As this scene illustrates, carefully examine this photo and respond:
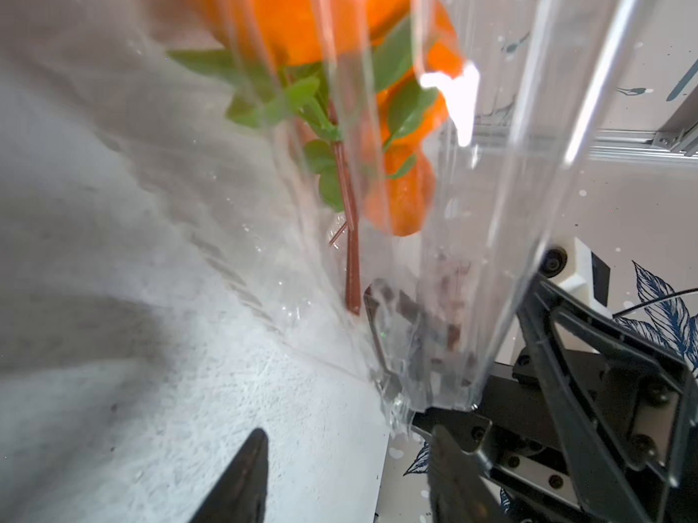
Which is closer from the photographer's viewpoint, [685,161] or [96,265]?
[96,265]

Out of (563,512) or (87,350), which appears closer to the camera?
(87,350)

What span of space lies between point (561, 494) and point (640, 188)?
684 millimetres

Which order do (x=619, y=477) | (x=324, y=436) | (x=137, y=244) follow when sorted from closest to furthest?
(x=137, y=244)
(x=619, y=477)
(x=324, y=436)

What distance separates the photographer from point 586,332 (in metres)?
0.127

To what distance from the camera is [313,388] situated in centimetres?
21.9

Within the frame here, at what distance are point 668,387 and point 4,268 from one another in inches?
7.92

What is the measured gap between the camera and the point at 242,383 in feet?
0.461

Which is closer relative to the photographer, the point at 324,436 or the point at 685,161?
the point at 324,436

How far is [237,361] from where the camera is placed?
0.135 metres

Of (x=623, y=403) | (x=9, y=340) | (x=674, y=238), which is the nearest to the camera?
(x=9, y=340)

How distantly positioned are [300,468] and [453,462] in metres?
0.168

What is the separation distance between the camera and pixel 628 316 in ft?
1.862

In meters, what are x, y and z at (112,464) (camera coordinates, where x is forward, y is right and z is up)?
(0.090, -0.062, -0.050)

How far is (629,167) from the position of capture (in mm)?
634

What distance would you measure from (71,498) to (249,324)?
2.70 inches

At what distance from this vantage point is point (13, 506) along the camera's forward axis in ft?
0.229

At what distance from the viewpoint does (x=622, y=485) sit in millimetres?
110

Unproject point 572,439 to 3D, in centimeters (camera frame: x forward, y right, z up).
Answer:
(11.7, 7.6, -5.7)

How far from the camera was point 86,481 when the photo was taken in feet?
0.275

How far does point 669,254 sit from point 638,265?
1.99 inches

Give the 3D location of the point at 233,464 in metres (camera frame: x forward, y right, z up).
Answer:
(0.080, -0.027, -0.045)

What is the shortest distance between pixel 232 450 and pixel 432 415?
0.113 meters
